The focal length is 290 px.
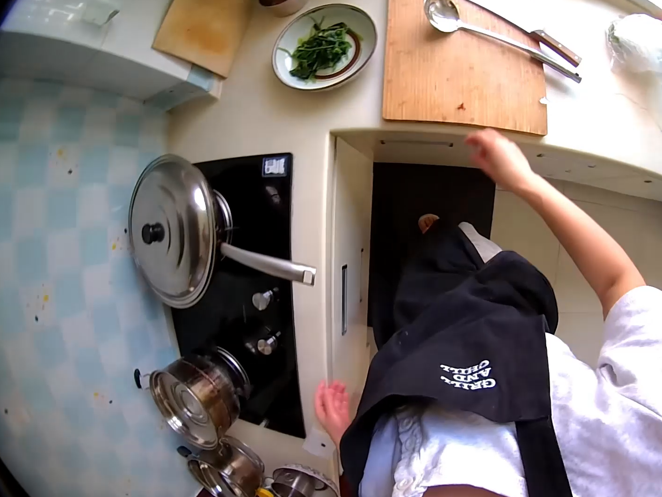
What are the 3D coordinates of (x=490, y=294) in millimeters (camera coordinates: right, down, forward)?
(239, 70, 384)

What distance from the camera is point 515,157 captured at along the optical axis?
1.138 feet

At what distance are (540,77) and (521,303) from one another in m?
0.468

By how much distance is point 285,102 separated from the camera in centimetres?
59.7

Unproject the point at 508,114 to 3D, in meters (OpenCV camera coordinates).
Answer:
(0.335, -0.269, 0.441)

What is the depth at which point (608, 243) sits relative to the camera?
9.24 inches

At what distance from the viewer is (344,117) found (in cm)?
55.8

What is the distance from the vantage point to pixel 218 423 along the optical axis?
1.873 feet

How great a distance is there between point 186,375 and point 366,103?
0.742 meters

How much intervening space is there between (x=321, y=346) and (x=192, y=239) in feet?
1.239

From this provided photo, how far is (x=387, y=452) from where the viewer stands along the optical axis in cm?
20.8

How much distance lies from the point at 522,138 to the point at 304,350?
687 mm

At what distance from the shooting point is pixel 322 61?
0.526 metres

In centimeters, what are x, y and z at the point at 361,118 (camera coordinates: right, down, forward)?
(5.4, -26.6, 54.8)

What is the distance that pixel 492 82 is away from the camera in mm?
438

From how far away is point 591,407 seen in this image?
0.311ft
